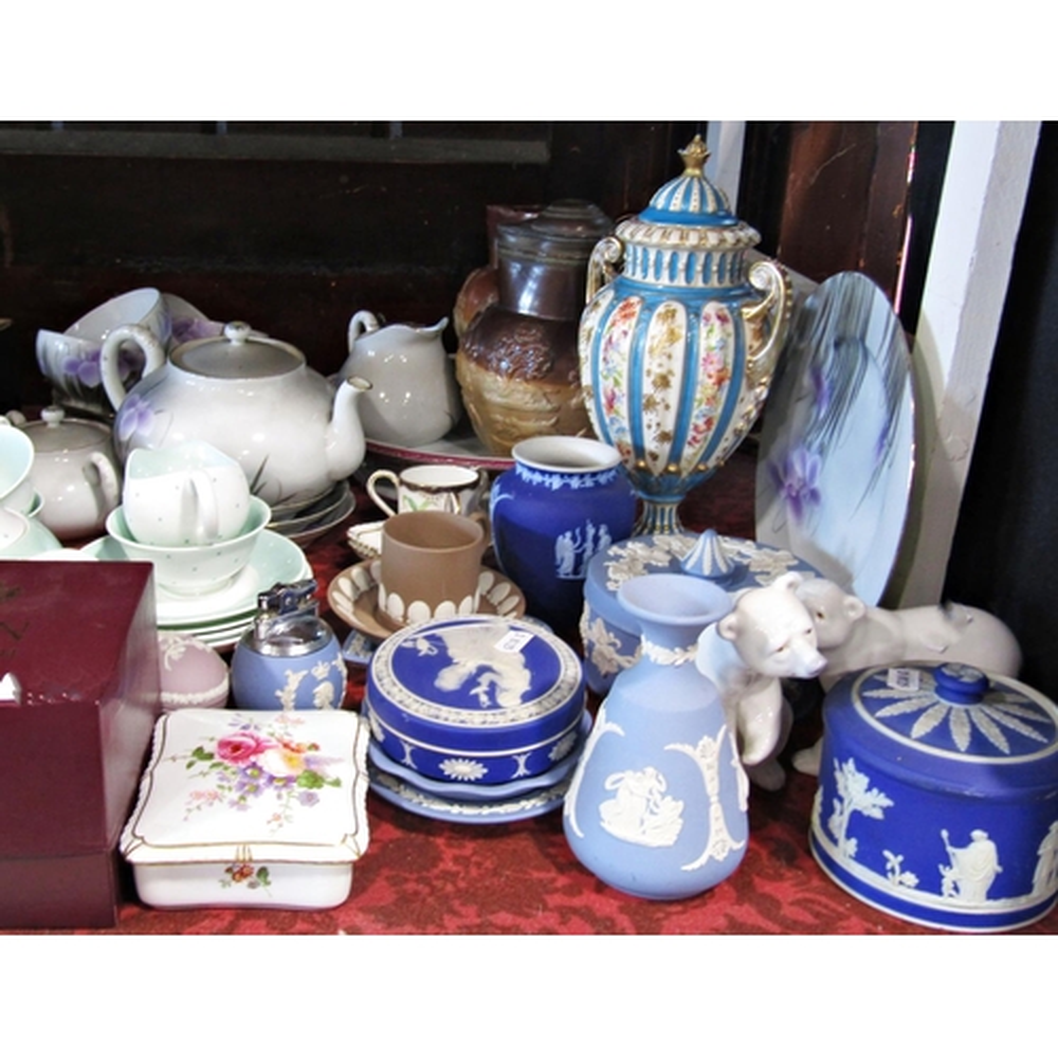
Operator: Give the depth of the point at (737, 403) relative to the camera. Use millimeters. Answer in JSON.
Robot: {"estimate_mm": 1223}
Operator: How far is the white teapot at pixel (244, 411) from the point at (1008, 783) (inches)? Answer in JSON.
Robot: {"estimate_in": 23.1}
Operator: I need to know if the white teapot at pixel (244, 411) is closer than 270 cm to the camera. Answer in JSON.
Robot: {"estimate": true}
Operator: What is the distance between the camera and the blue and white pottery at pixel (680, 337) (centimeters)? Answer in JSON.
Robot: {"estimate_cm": 119.8}
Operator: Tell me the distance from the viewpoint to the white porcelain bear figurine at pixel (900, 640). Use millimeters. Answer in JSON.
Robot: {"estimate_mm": 1059}
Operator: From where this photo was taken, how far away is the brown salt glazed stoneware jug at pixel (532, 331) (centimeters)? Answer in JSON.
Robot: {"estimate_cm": 133.1}
